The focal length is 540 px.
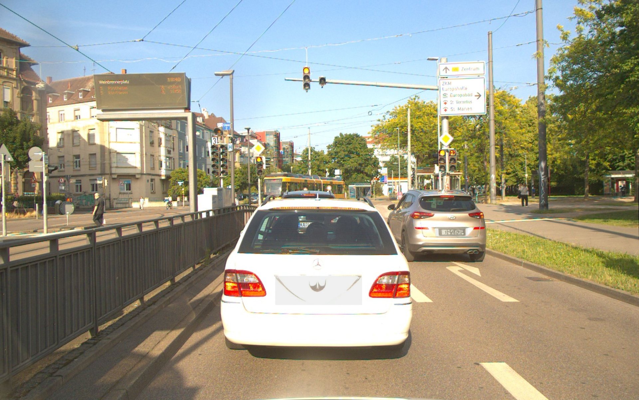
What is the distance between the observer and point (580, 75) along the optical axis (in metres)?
22.3

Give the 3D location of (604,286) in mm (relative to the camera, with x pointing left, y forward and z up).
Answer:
(-4537, 8729, -1382)

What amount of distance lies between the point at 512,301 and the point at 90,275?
5.82 meters

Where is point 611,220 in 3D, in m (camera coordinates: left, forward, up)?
(-11.12, 20.87, -0.89)

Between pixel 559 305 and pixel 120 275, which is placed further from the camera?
pixel 559 305

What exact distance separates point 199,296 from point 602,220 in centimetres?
1849

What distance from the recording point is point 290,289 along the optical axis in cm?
432

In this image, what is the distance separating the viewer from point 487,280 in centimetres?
975

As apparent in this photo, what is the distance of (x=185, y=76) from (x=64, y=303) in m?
6.10

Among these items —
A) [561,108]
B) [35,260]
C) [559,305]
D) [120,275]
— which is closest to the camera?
[35,260]

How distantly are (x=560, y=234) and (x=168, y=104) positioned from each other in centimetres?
1244

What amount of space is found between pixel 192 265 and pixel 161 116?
2727mm

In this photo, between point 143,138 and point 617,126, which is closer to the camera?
point 617,126

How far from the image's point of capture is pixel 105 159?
74.4m

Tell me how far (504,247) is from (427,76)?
8372 millimetres

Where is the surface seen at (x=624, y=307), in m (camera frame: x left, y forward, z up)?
(-4.16, 7.46, -1.47)

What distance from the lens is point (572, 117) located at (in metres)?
25.6

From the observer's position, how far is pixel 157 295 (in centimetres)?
698

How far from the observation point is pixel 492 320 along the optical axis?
669 centimetres

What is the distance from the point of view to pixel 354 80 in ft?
67.3

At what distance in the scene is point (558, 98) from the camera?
23.6m

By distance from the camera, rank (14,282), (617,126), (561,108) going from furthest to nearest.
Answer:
(561,108)
(617,126)
(14,282)

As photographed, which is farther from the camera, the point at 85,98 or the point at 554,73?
the point at 85,98
